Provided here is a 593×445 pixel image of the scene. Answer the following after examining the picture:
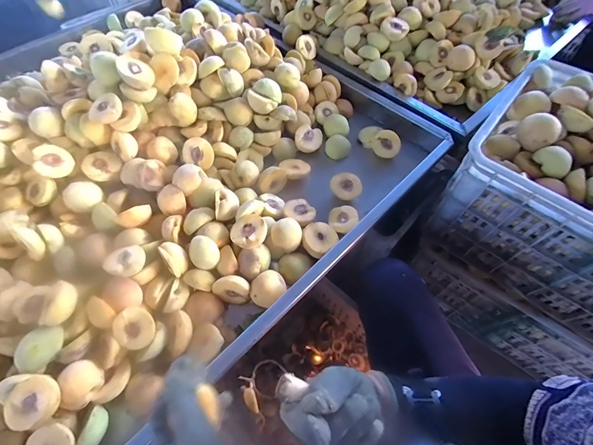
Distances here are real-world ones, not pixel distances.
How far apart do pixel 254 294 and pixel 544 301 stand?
58.7 centimetres

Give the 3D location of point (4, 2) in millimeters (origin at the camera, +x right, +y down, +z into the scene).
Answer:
(-1046, -788, 1065)

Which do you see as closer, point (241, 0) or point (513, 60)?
point (513, 60)

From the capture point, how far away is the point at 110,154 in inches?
22.76

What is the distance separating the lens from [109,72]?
0.567 metres

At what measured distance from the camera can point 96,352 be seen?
0.451m

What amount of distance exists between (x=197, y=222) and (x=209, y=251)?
6.0cm

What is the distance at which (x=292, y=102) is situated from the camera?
68.0cm

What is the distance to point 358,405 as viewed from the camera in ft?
0.910

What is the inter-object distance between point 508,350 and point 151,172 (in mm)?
968

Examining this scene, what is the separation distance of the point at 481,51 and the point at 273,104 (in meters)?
0.549

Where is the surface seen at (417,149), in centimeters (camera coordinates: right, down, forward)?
(28.7, -17.4, 70.8)

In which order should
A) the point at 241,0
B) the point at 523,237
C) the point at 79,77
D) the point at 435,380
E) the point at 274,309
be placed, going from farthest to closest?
the point at 241,0 → the point at 79,77 → the point at 523,237 → the point at 274,309 → the point at 435,380

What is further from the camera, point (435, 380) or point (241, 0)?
point (241, 0)

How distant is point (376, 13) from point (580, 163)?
0.592 metres

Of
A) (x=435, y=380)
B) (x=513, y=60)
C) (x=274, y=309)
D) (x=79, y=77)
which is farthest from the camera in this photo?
(x=513, y=60)

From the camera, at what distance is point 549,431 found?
0.276 meters

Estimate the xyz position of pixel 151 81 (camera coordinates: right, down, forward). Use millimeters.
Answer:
(-282, -274, 578)

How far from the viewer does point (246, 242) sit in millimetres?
490

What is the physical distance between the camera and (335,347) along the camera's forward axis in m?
0.714

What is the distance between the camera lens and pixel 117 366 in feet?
1.458

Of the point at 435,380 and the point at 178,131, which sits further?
the point at 178,131

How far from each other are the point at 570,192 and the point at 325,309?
545 mm
